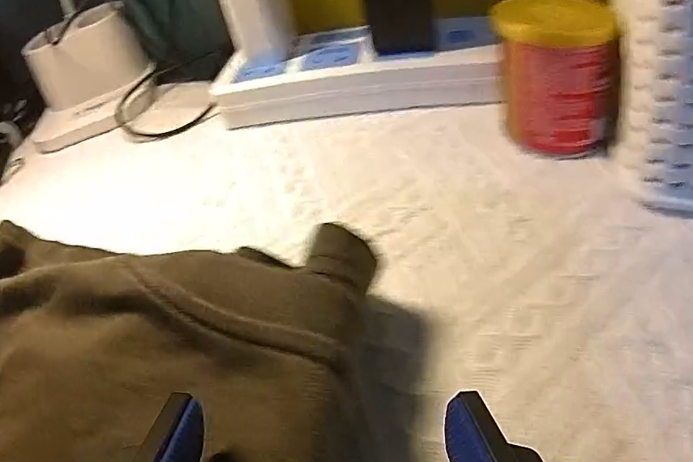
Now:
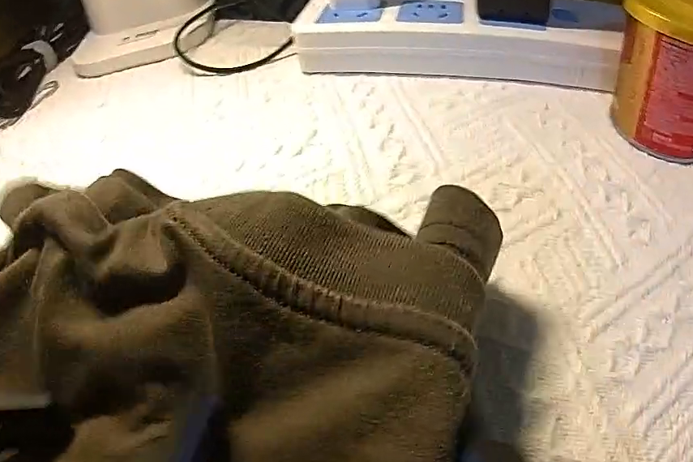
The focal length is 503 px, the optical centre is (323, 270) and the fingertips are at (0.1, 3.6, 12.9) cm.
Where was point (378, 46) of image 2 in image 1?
[286, 96]
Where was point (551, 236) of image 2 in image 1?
[434, 248]
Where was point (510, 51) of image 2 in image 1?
[402, 82]
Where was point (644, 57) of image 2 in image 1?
[514, 68]
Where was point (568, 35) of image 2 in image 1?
[454, 57]
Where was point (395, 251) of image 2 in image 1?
[279, 281]
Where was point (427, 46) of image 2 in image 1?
[329, 89]
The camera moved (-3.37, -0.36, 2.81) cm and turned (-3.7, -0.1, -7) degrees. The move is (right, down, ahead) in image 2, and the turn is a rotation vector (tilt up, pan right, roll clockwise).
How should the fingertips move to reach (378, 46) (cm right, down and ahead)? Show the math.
Match in image 1: (286, 96)
Lens distortion: too large to triangulate
Depth by eye ≈ 22.5 cm
Right of the camera ≈ 2.6 cm
Down from the camera ≈ -10.8 cm
Offset = (right, down, depth) - fingertips = (2.6, -10.8, 22.5) - (0.1, 3.6, 12.9) = (2.5, -14.4, 9.6) cm
Between the fingers? no
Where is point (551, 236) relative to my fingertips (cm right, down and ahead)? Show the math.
Match in image 1: (434, 248)
Lens distortion: too large to triangulate
Depth by eye ≈ 15.5 cm
Right of the camera ≈ 7.6 cm
Down from the camera ≈ -1.1 cm
Offset = (right, down, depth) - fingertips = (7.6, -1.1, 15.5) - (0.1, 3.6, 12.9) = (7.5, -4.7, 2.6) cm
Between the fingers? no
